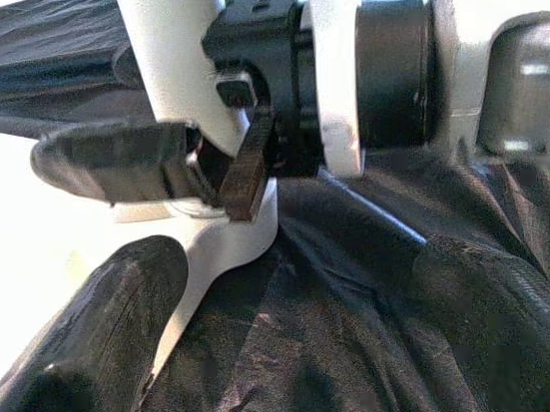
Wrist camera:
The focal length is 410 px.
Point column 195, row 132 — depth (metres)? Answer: 0.105m
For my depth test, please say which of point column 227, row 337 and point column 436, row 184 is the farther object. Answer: Point column 436, row 184
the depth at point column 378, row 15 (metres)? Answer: 0.099m
